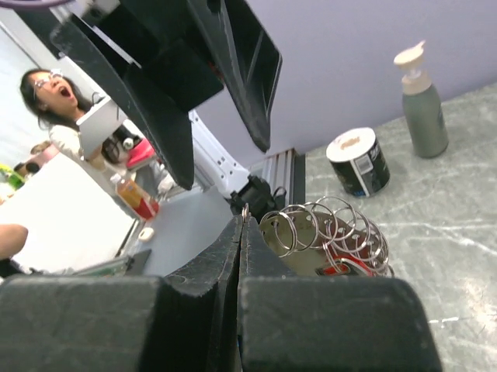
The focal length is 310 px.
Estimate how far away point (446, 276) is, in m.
0.43
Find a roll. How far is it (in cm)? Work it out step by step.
Location: (354, 154)
Opposite edges: (344, 133), (375, 193)
Apparent size = √((375 − 344)² + (193 − 133)²) = 68 px
True size ≈ 13.7 cm
Distance = focal length × true size ÷ apparent size = 310 × 13.7 ÷ 68 = 62.5 cm
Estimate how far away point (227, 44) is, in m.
0.17
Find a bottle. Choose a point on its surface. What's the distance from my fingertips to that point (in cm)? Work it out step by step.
Where the fingertips would meet: at (243, 222), depth ≈ 14.9 cm
Bottle: at (422, 105), depth ≈ 54.7 cm
Ahead = object depth − fingertip depth = 54.7 − 14.9 = 39.8 cm
Right of the fingertips ≈ 30.9 cm
Down from the fingertips ≈ -16.2 cm
Distance = √(ahead² + right² + down²) = √(39.8² + 30.9² + (-16.2)²) = 52.9 cm
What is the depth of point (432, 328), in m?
0.40
